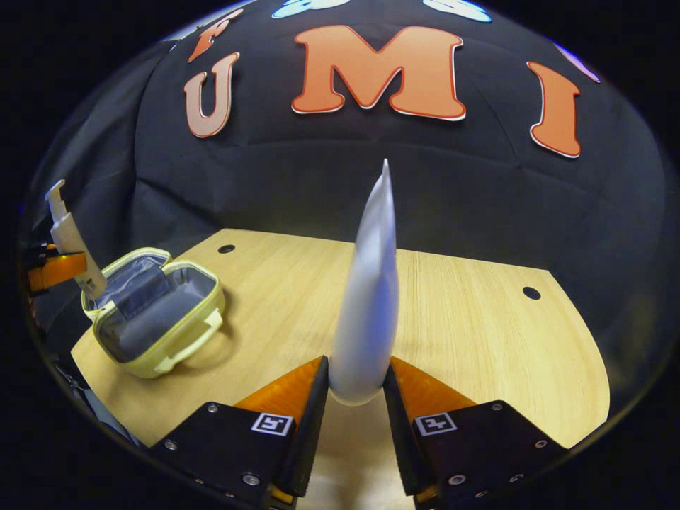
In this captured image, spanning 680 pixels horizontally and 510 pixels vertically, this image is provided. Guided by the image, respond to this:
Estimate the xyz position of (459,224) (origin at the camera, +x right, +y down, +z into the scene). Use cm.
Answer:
(29.9, -9.0, 50.9)

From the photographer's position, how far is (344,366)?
10.7 cm

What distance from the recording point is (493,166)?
381 mm

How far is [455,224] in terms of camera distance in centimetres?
51.2

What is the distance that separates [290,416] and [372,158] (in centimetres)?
52.0

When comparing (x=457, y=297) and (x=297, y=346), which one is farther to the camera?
(x=457, y=297)

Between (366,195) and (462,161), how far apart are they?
25.2cm

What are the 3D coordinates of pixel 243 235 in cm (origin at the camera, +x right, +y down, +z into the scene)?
(-33.0, -7.6, 72.1)

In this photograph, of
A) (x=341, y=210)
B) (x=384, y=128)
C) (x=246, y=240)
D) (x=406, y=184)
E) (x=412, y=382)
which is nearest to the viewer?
(x=412, y=382)

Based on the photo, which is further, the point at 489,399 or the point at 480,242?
the point at 480,242

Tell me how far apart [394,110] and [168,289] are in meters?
0.703

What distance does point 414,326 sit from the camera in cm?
37.2

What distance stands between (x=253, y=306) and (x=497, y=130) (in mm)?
671

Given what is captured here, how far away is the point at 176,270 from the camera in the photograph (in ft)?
1.535

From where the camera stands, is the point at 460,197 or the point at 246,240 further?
the point at 246,240

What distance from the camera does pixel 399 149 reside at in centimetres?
43.4

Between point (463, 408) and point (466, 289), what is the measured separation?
1.511 feet

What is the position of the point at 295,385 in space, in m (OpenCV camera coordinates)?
(-0.026, 0.081, 0.104)

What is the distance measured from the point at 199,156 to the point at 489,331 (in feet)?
3.066

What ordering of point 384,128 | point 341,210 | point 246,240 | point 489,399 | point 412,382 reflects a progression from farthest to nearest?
point 246,240, point 341,210, point 384,128, point 489,399, point 412,382

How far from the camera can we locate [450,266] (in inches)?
21.23

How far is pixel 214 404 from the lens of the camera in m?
0.068

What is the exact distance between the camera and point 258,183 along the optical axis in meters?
0.594
